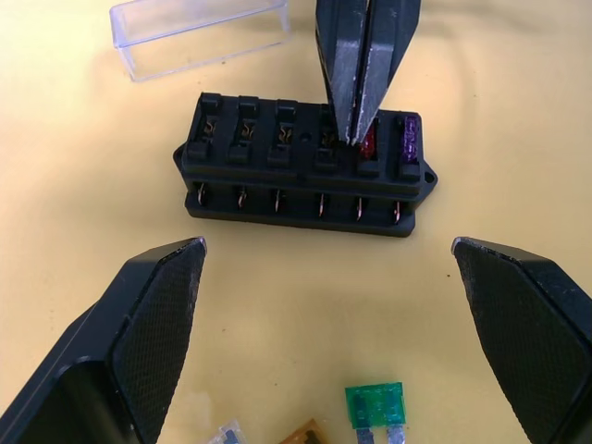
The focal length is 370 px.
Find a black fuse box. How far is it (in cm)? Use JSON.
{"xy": [260, 161], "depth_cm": 12.7}
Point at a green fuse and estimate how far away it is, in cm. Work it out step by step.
Position in the image: (375, 406)
Edges: (348, 409), (403, 403)
Span in pixels = √((403 − 348)² + (409 − 403)²) = 55 px
True span ≈ 1.7 cm
Distance = focal length × true span ÷ span in pixels = 370 × 1.7 ÷ 55 = 11.4 cm
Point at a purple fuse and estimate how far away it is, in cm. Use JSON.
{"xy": [412, 122], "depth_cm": 13.0}
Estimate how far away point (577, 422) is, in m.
0.060
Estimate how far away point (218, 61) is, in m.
0.182
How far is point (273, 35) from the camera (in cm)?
18.8
